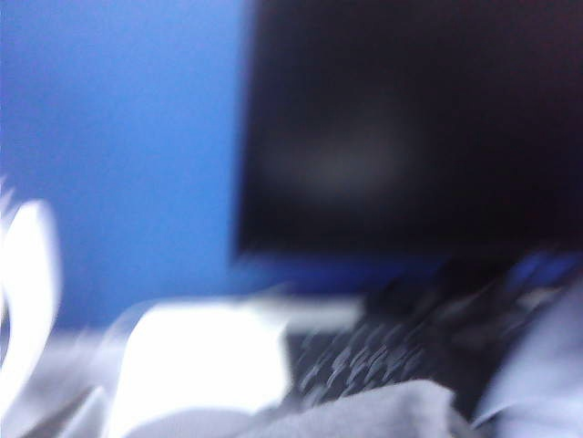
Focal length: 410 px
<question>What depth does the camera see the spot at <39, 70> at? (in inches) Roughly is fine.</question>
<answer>The estimated depth of the spot at <39, 70> from the camera is 14in.</answer>
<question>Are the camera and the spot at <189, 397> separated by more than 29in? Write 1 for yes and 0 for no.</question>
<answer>0</answer>
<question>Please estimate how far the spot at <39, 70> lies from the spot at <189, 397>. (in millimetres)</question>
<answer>The straight-line distance between the spot at <39, 70> and the spot at <189, 397> is 319mm.</answer>
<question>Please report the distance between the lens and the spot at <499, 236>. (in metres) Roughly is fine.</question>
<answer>Along the camera's viewing axis, the spot at <499, 236> is 0.41m out.</answer>
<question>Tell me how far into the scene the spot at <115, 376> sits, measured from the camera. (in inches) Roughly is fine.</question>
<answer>The camera sees the spot at <115, 376> at a depth of 16in.</answer>
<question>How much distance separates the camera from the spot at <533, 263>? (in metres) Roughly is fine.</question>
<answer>The distance between the lens and the spot at <533, 263> is 0.43m.</answer>
